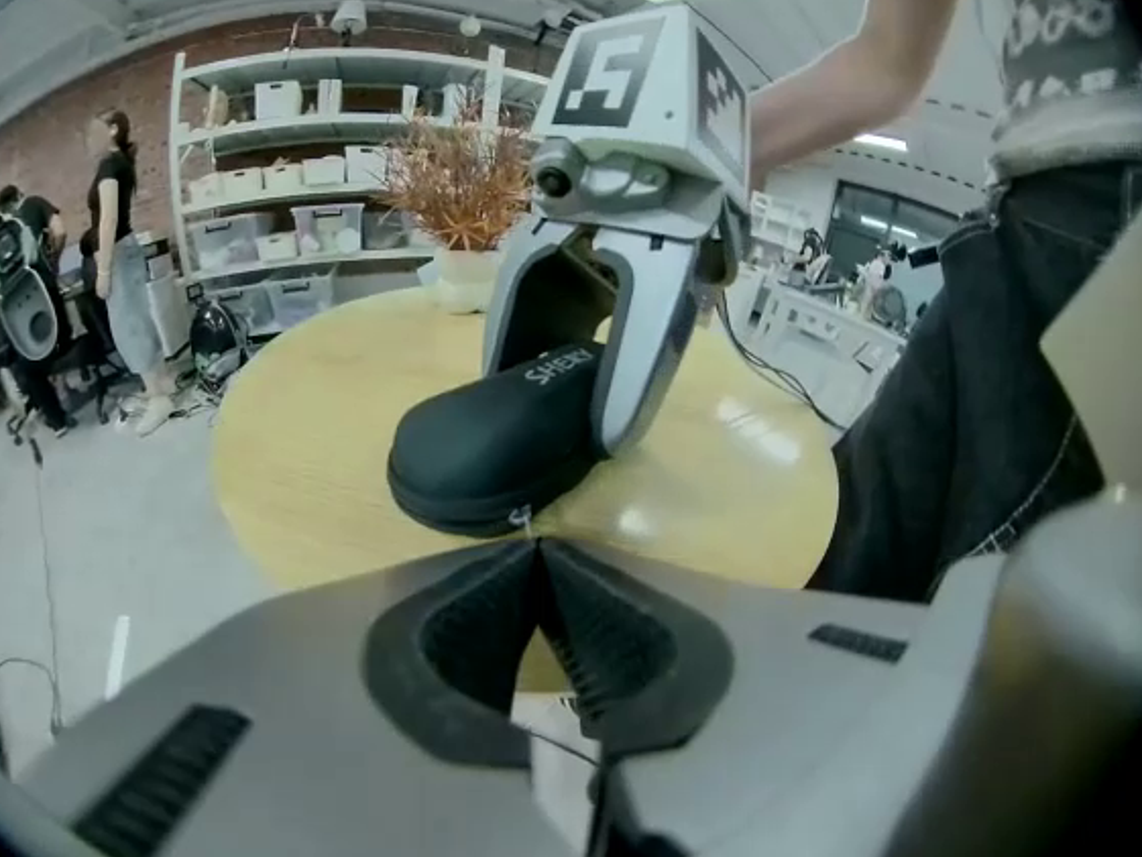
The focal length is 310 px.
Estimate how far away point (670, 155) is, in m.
0.090
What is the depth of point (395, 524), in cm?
12.2
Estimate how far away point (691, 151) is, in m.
0.080
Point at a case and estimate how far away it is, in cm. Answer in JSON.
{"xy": [481, 450], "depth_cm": 11.1}
